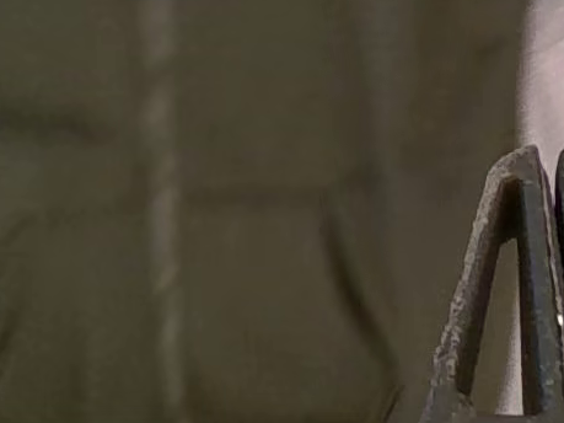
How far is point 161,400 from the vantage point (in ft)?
1.82

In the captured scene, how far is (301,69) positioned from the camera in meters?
0.53

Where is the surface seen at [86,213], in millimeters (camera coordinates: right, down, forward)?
(-123, 1, 566)

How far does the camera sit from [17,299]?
57.2cm

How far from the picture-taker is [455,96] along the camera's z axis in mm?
482

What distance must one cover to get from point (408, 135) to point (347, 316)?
0.12 meters

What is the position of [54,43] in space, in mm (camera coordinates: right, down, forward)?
(-143, -110, 565)

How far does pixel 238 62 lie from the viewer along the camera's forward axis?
1.754ft

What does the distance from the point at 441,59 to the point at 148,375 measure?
28.1cm

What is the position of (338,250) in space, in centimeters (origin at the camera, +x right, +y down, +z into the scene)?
(3.7, 2.5, 51.9)

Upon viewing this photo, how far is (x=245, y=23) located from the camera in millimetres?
531

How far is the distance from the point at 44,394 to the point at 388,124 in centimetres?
28.7

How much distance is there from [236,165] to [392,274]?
127 mm

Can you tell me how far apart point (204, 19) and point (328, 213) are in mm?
148

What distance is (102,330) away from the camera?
561 mm

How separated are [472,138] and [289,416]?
0.713 feet

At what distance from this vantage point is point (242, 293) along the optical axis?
1.768 feet

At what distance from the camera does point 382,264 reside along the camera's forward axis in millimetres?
506
